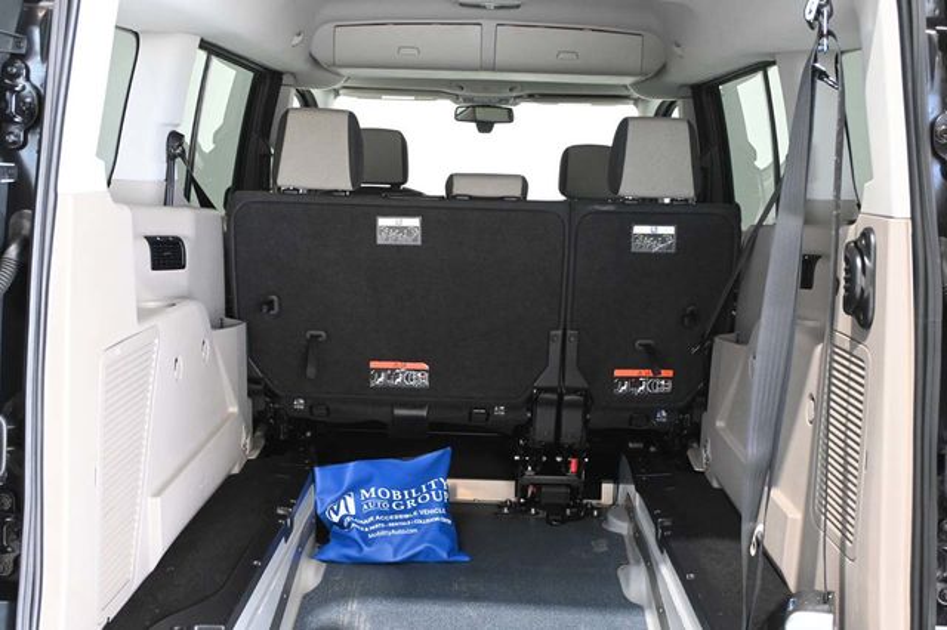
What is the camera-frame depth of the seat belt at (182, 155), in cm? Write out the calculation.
Opposite edges: (172, 130), (172, 206)
Real size across the view ≈ 17.0 cm
Size in the image = 206 - 130 = 76 px
Focal length ≈ 1020 px
Distance = focal length * real size / size in the image = 1020 * 17.0 / 76 = 228.2 cm
